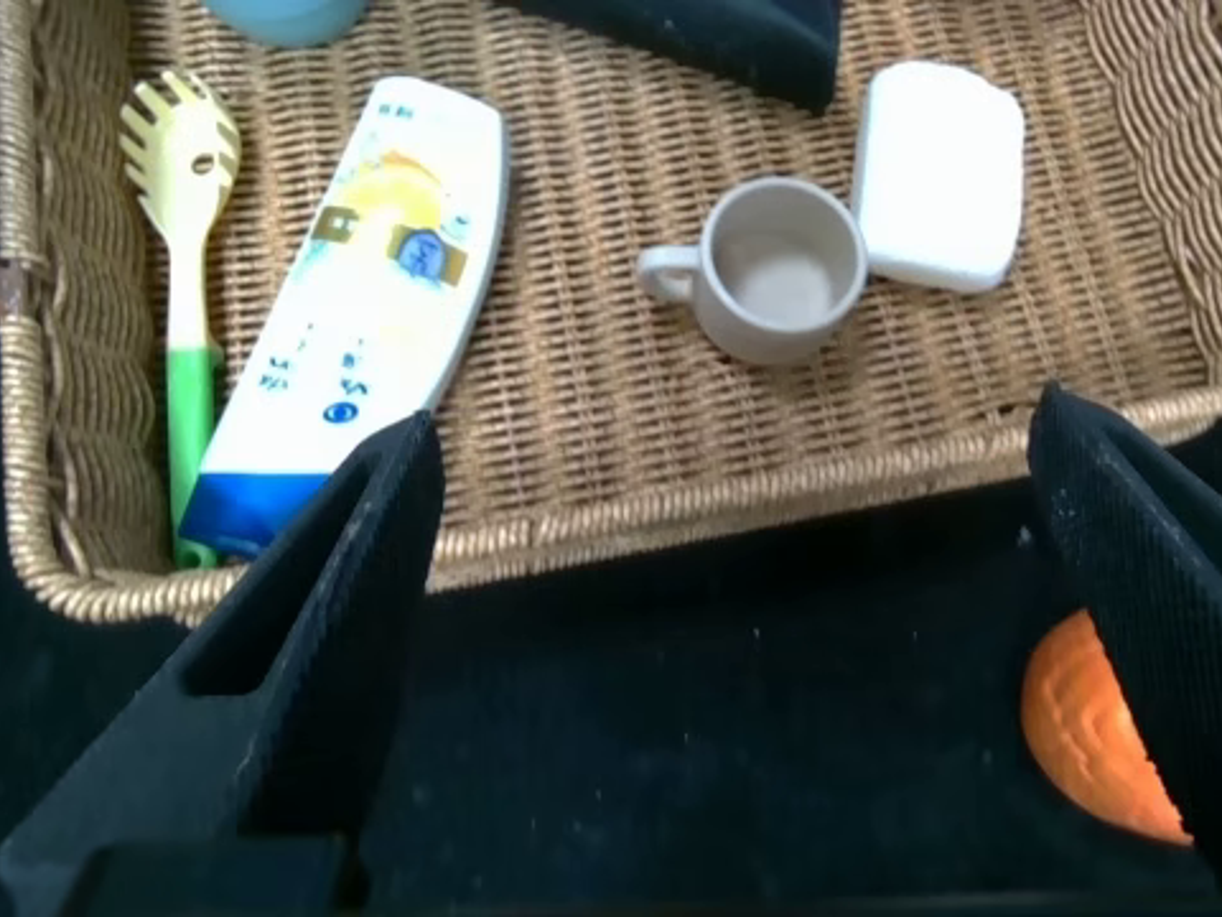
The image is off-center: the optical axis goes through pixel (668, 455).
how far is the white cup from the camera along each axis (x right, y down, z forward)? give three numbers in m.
(0.036, -0.064, 0.303)

